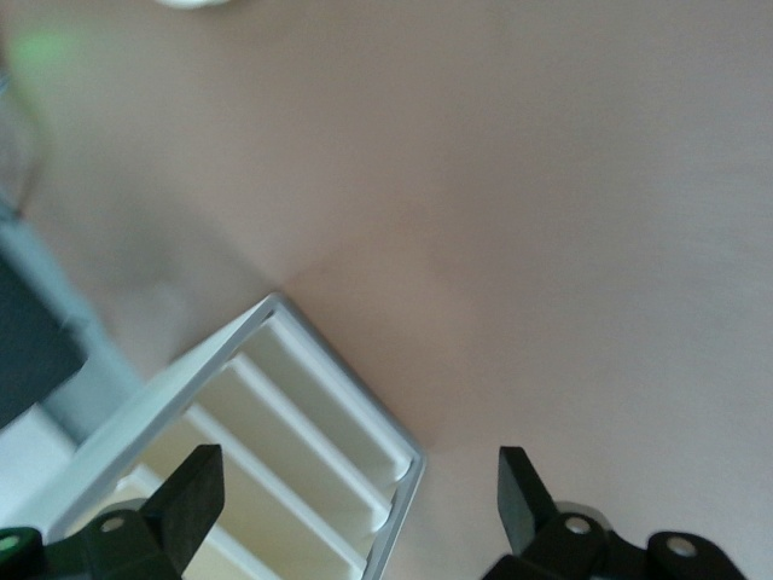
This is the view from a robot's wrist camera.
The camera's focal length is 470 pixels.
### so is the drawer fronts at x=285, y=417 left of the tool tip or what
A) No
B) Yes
B)

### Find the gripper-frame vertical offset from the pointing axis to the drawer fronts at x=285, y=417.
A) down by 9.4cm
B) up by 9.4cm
A)

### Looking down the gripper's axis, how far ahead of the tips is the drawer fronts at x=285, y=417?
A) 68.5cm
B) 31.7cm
B)

